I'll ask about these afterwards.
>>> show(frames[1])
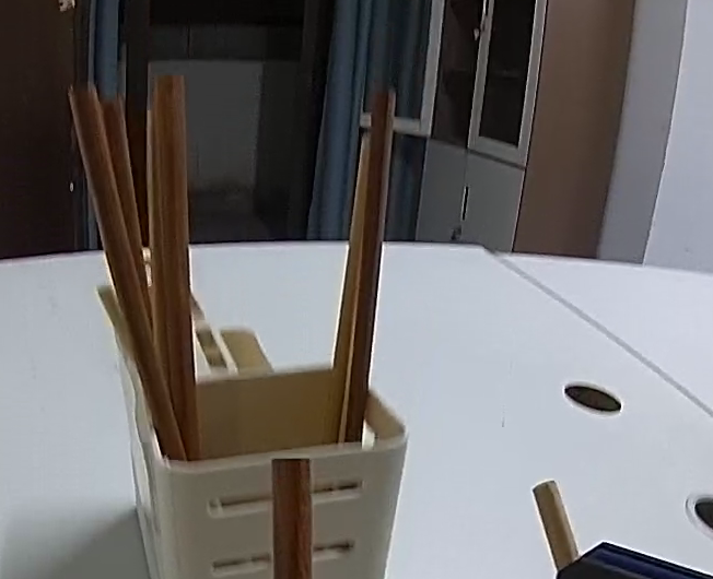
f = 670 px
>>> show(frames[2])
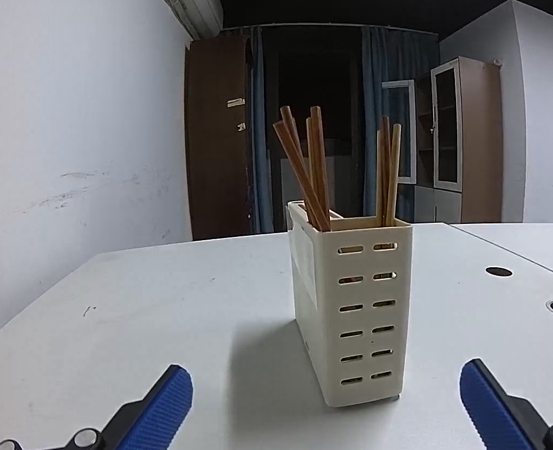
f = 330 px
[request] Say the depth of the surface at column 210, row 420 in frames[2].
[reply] That's 0.9 feet.
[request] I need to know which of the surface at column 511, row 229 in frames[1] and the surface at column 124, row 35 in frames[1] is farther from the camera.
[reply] I think the surface at column 124, row 35 in frames[1].
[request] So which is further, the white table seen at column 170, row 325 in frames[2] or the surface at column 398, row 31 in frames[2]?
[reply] The surface at column 398, row 31 in frames[2], by depth.
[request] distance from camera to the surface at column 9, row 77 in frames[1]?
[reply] About 6.8 feet.
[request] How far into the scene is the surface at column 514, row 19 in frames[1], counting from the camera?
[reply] I'd say 8.0 feet.
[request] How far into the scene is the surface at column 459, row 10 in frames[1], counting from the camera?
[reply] Its depth is about 9.4 feet.
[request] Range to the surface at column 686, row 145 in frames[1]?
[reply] 7.3 feet or so.
